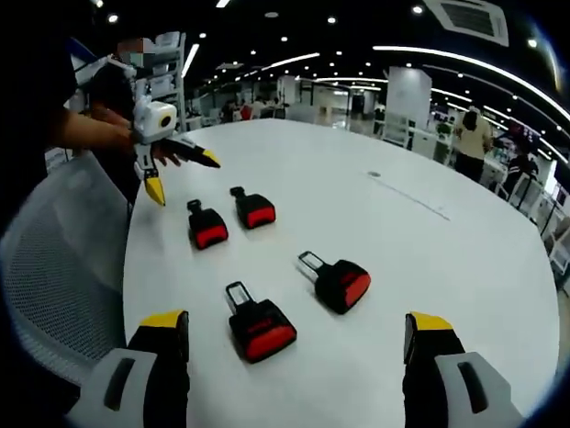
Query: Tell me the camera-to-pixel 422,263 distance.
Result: Approx. 233 mm.
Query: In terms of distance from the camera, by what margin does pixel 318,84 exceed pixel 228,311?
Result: Approx. 4912 mm.
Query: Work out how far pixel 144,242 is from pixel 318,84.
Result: Approx. 6461 mm.
